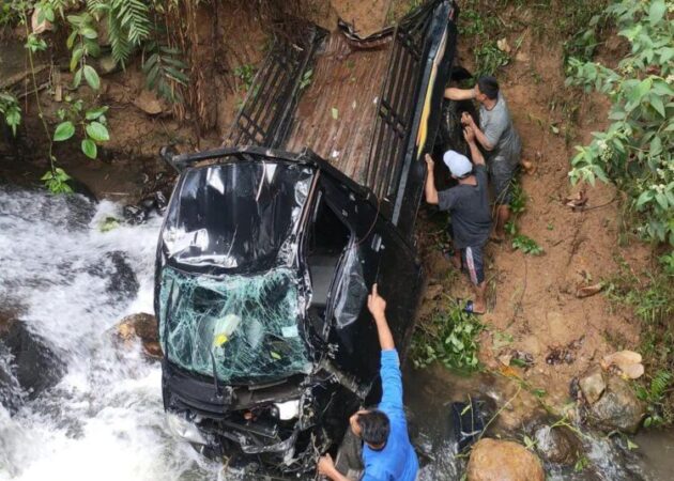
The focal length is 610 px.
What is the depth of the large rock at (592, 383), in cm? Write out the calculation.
Endpoints: (581, 394), (605, 376)
Physical size ≈ 25.2 cm
Size in pixels = sqrt((605 - 581)^2 + (394 - 376)^2) = 30 px
Depth = focal length * physical size / size in pixels = 610 * 25.2 / 30 = 512.4 cm
